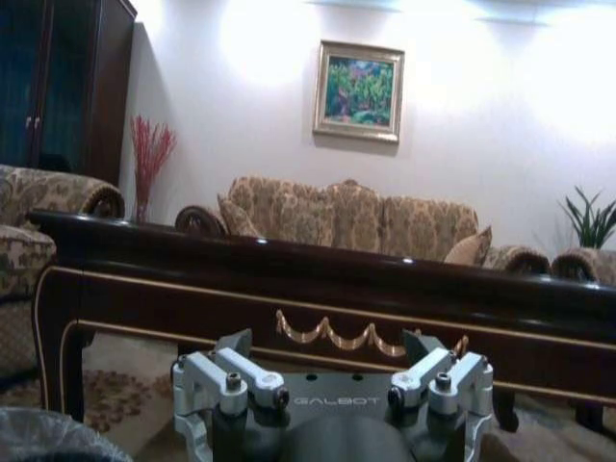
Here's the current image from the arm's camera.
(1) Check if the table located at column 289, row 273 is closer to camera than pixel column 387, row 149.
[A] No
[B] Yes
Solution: B
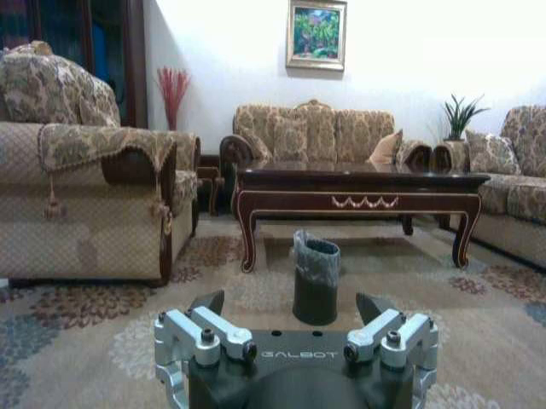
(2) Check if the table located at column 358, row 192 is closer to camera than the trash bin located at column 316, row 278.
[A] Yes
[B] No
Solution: B
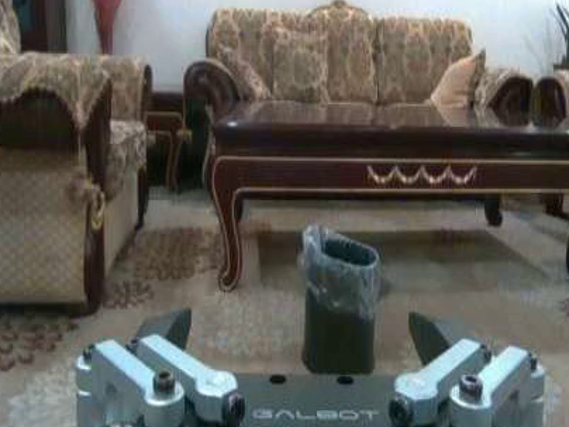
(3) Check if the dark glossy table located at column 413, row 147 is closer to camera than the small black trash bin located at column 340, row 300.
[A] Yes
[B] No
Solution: B
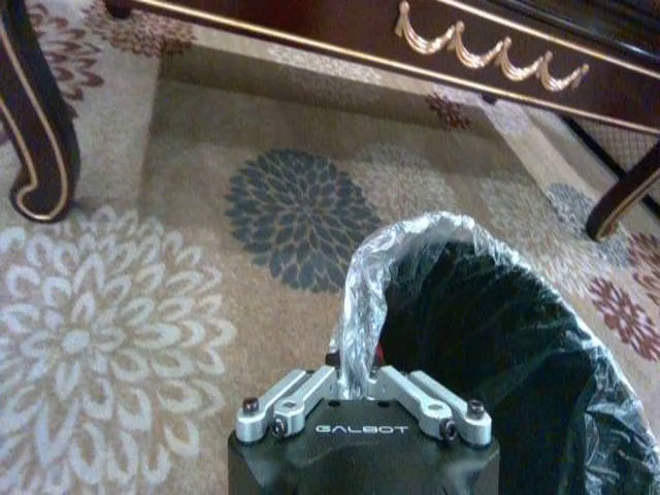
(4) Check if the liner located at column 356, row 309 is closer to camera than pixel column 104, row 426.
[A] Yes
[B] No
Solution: A
